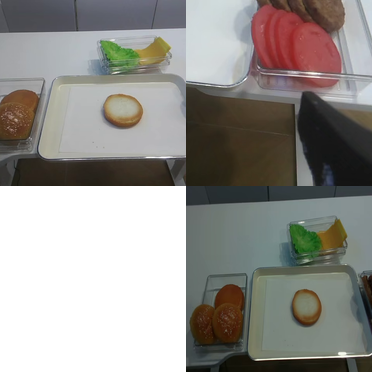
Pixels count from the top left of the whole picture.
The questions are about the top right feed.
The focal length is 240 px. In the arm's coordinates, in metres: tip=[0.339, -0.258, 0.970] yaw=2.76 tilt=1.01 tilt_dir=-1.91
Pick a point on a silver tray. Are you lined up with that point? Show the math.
Silver tray: pixel (198, 42)
Spot straight below the gripper: (253, 172)
Gap right in the image ≈ -0.073 m
Gap up in the image ≈ 0.168 m
Image right, in the arm's axes = (cos(yaw), sin(yaw)) = (cos(2.76), sin(2.76)) = (-0.928, 0.372)
Image up, in the arm's axes = (-sin(yaw), cos(yaw)) = (-0.372, -0.928)
Move = gap right × image right + gap up × image up = -0.073 × (-0.928, 0.372) + 0.168 × (-0.372, -0.928) = (0.005, -0.183) m
Target = tip + move = (0.339, -0.258) + (0.005, -0.183) = (0.344, -0.441) m
Length of the move = √(0.005² + (-0.183)²) = 0.183 m
Lined up (within 0.02 m)? 0.183 ≥ 0.02, so no
